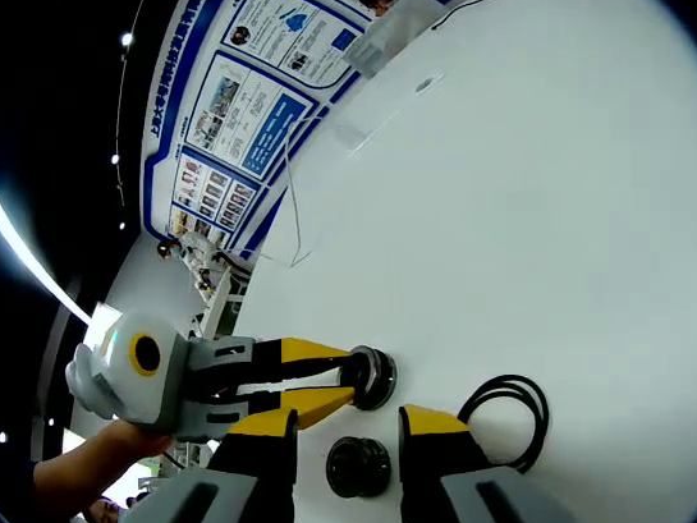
Out of point (166,408) and point (294,150), closest to the camera is point (166,408).
Relative to the camera, point (326,500) sits at a depth of 14.5 centimeters.
Relative to the camera, point (328,357) sits at a depth of 17.3 centimeters.
The range from the camera to point (531,202) is 13.5 centimeters.
